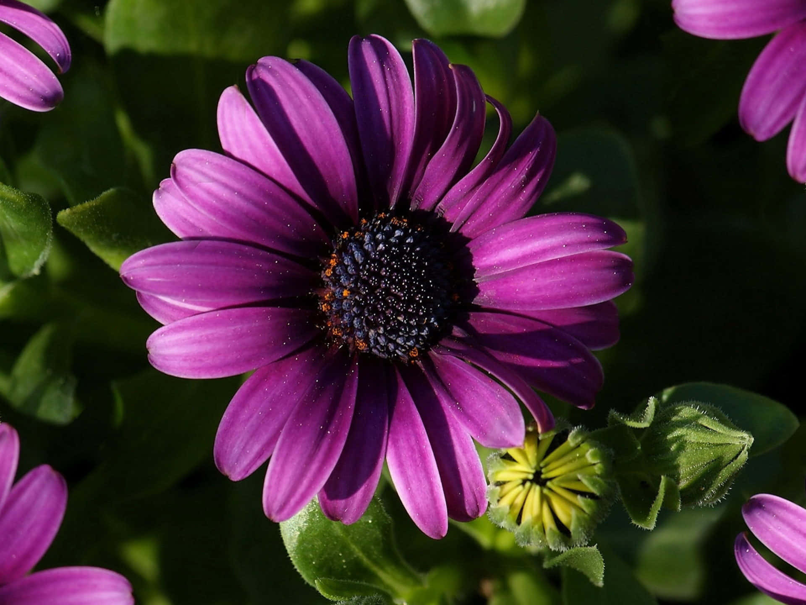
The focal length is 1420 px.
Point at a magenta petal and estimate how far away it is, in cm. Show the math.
Position in the image: (383, 113)
Opposite edges: (373, 35), (393, 205)
Span in the image = √((393 - 373)² + (205 - 35)²) = 171 px
Actual span ≈ 1.8 cm
Depth = focal length · actual span / span in the image = 1420 · 1.8 / 171 = 14.9 cm
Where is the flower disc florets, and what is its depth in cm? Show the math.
Position in the image: (388, 288)
Opposite edges: (380, 356), (396, 215)
Span in the image = √((396 - 380)² + (356 - 215)²) = 142 px
Actual span ≈ 1.6 cm
Depth = focal length · actual span / span in the image = 1420 · 1.6 / 142 = 16.0 cm
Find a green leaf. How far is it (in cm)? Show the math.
Position in the image: (741, 411)
Opposite edges: (665, 389), (792, 432)
Span in the image = √((792 - 665)² + (432 - 389)²) = 134 px
Actual span ≈ 1.5 cm
Depth = focal length · actual span / span in the image = 1420 · 1.5 / 134 = 15.9 cm
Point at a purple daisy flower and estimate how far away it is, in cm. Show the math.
Position in the image: (375, 282)
Opposite edges: (221, 96), (512, 443)
Span in the image = √((512 - 221)² + (443 - 96)²) = 453 px
Actual span ≈ 4.8 cm
Depth = focal length · actual span / span in the image = 1420 · 4.8 / 453 = 15.0 cm
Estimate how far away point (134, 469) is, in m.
0.175
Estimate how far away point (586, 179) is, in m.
0.185
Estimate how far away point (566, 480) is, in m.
0.143
